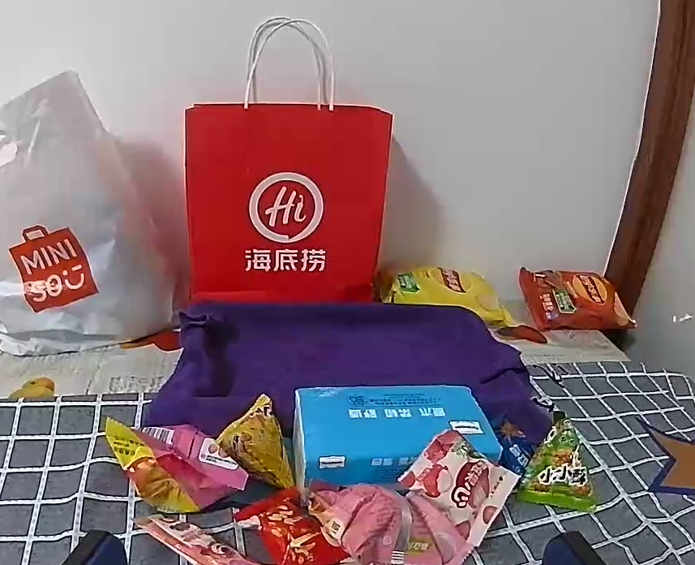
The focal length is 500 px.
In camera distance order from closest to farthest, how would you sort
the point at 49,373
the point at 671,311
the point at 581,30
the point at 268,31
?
the point at 49,373, the point at 268,31, the point at 581,30, the point at 671,311

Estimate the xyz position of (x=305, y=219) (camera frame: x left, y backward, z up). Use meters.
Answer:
(0.048, -0.580, 0.074)

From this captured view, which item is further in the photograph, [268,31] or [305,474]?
[268,31]

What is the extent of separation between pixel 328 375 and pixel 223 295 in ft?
0.563

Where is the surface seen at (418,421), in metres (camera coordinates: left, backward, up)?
(-0.055, -0.374, -0.107)

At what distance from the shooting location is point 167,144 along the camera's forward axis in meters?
0.602

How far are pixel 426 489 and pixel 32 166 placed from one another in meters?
0.463

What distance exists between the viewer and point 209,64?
22.44 inches

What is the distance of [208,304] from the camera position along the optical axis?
22.81 inches

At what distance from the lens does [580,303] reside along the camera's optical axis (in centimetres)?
71.9

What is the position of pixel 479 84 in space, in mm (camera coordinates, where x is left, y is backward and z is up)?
(-181, -646, 283)

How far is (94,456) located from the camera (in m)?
0.369

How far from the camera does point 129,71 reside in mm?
550

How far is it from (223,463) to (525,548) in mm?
239

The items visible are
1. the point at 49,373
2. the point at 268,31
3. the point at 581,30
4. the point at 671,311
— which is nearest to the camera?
the point at 49,373

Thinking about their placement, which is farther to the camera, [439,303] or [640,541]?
[439,303]

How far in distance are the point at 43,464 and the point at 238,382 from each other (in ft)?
0.703

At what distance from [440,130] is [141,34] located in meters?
0.411

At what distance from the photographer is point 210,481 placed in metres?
0.313

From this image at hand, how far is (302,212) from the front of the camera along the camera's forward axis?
0.576 m

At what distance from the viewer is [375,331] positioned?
2.024 ft

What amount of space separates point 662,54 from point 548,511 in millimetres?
722
